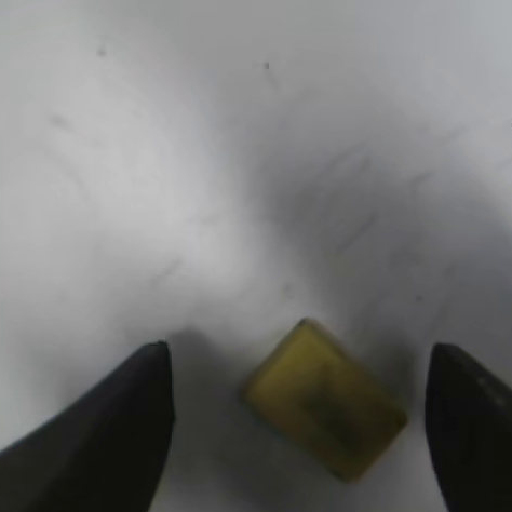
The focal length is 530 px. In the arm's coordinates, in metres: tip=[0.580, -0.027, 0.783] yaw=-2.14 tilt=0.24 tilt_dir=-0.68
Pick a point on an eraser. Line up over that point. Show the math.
Eraser: pixel (324, 400)
Going straight down, the gripper lands at: (298, 396)
Gap right in the image ≈ 0.006 m
Gap up in the image ≈ -0.001 m
Image right, in the arm's axes = (cos(yaw), sin(yaw)) = (cos(-2.14), sin(-2.14)) = (-0.539, -0.842)
Image up, in the arm's axes = (-sin(yaw), cos(yaw)) = (0.842, -0.539)
Move = gap right × image right + gap up × image up = 0.006 × (-0.539, -0.842) + (-0.001) × (0.842, -0.539) = (-0.004, -0.005) m
Target = tip + move = (0.580, -0.027) + (-0.004, -0.005) = (0.576, -0.032) m
Length of the move = √((-0.004)² + (-0.005)²) = 0.006 m
Already lined up (within 0.02 m)? 0.006 < 0.02, so yes
